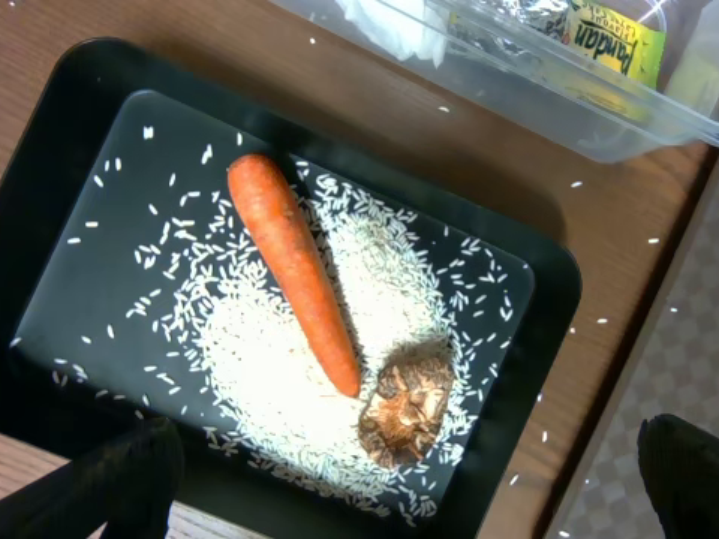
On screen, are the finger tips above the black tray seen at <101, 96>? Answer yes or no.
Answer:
no
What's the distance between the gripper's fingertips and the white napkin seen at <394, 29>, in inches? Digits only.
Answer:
8.4
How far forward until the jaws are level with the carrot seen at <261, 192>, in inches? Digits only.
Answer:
6.3
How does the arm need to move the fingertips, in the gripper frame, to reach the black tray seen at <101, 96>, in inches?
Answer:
left by 6.2, up by 1.7, forward by 7.4
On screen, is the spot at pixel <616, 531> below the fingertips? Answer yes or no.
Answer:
yes
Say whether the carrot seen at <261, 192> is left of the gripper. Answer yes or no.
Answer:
yes
